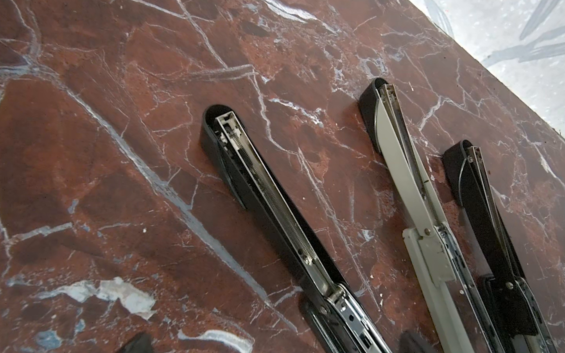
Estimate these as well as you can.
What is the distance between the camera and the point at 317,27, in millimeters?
About 299 millimeters.
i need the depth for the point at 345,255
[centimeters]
About 21.4 centimeters.
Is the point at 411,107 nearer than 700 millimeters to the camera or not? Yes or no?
yes
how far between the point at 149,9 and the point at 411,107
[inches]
Around 11.2 inches, point to point.
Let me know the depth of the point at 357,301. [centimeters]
Looks like 17.0 centimeters.
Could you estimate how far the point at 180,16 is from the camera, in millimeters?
Its depth is about 226 millimeters.
